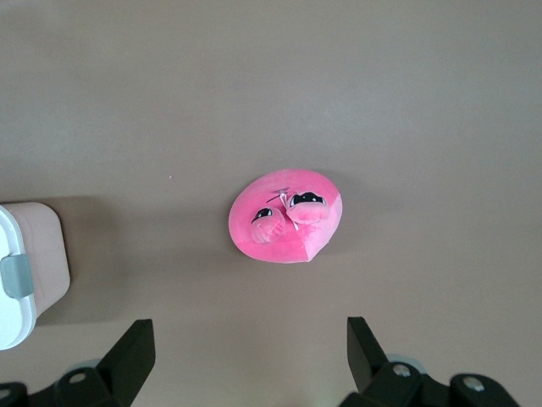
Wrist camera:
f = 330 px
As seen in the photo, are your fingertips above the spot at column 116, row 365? Yes.
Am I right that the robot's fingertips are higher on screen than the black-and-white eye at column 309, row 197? No.
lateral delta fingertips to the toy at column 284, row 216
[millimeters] Roughly 30 mm right.
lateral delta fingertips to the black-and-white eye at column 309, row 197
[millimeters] Roughly 63 mm right.
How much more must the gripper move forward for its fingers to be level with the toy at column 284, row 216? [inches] Around 11.4 in forward.
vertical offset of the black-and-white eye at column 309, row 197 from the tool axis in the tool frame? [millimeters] Move 37 mm up.
